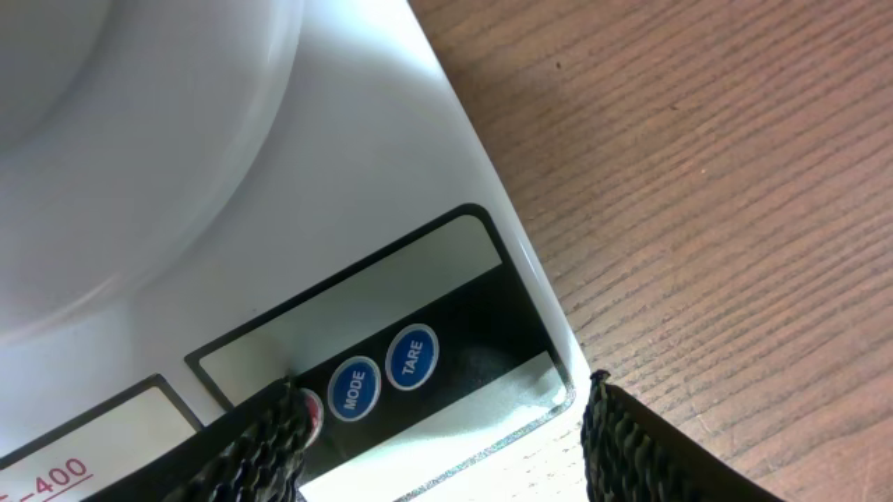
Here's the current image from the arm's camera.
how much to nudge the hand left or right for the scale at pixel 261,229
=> left by 36 mm
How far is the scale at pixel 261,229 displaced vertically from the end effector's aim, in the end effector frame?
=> up by 37 mm
